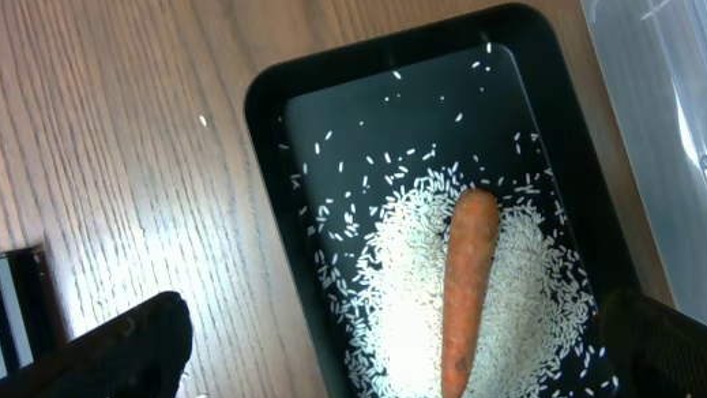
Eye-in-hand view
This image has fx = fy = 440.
Q: After giving the photo a quarter turn to the left, is the gripper below or above the carrot?
a: above
b: below
A: b: below
Q: If the camera swivels sideways, in which direction, right or left, does the carrot get centred before it is lost?
a: right
b: left
A: a: right
